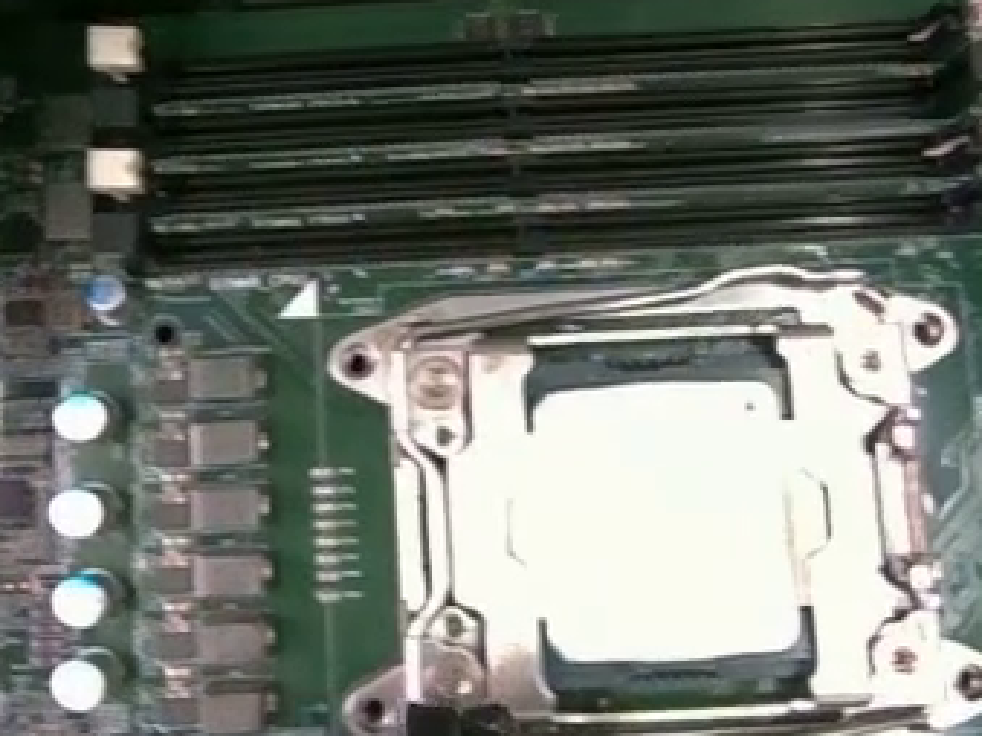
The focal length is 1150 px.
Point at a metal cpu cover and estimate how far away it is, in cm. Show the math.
Position in the image: (673, 514)
Opposite edges: (398, 516), (922, 494)
Apparent size = sqrt((922 - 398)^2 + (516 - 494)^2) = 524 px
Physical size: about 8.3 cm
Depth = focal length * physical size / apparent size = 1150 * 8.3 / 524 = 18.2 cm
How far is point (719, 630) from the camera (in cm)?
17.5
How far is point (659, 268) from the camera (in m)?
0.190
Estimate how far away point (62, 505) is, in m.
0.179
